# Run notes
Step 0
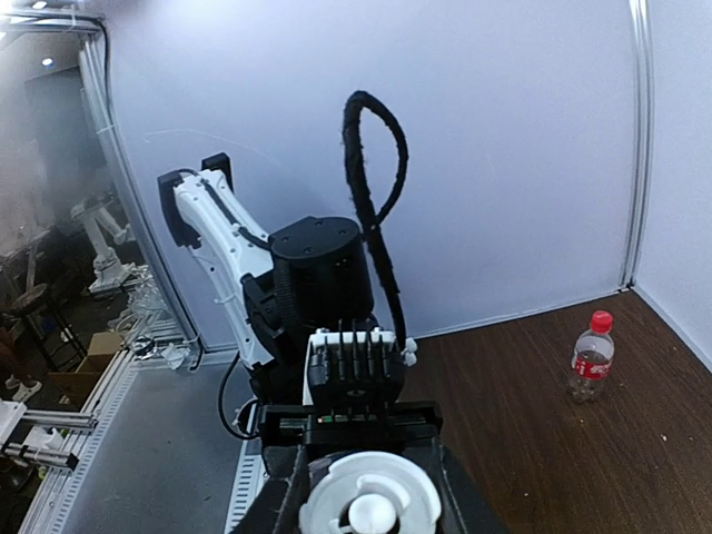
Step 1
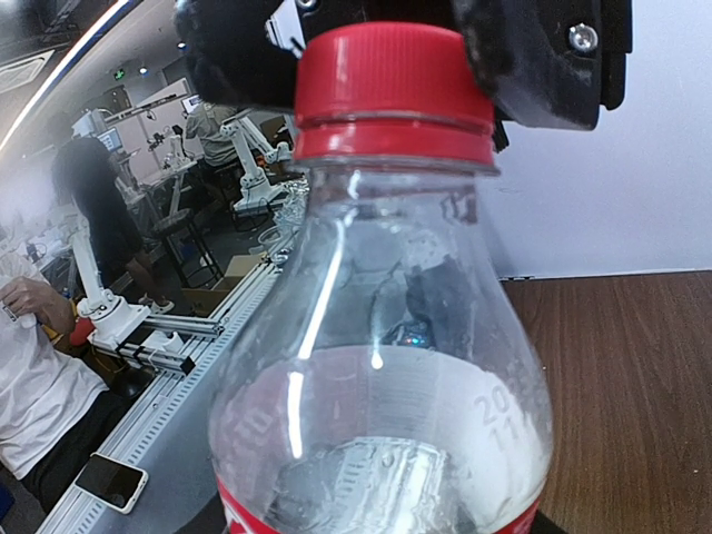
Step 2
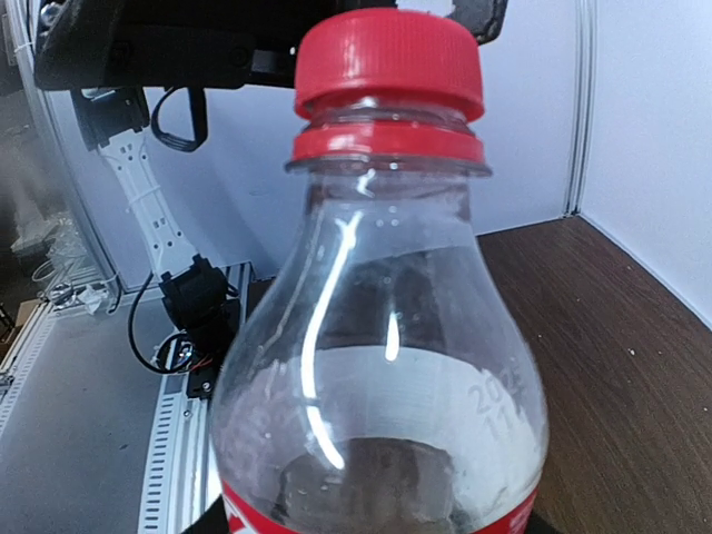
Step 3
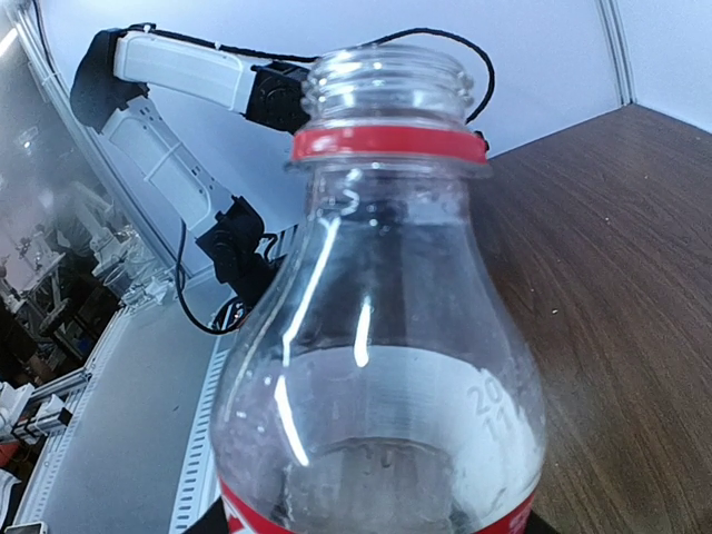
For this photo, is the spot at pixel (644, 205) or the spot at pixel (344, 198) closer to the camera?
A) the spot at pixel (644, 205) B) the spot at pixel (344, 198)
B) the spot at pixel (344, 198)
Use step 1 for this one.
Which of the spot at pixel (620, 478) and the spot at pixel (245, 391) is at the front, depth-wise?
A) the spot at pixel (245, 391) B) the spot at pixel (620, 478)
A) the spot at pixel (245, 391)
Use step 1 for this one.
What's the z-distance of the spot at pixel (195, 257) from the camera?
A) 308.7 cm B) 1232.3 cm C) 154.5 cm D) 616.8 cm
A) 308.7 cm
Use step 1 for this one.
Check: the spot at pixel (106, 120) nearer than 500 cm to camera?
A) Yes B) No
A) Yes
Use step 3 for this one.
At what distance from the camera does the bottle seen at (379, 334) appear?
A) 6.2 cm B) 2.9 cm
A) 6.2 cm
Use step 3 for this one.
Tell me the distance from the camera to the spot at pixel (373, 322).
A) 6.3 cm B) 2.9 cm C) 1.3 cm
A) 6.3 cm
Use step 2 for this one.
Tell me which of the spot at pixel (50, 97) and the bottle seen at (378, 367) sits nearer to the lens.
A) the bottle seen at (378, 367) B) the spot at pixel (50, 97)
A) the bottle seen at (378, 367)
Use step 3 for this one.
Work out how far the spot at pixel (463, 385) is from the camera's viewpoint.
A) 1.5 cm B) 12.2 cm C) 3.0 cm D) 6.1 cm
D) 6.1 cm
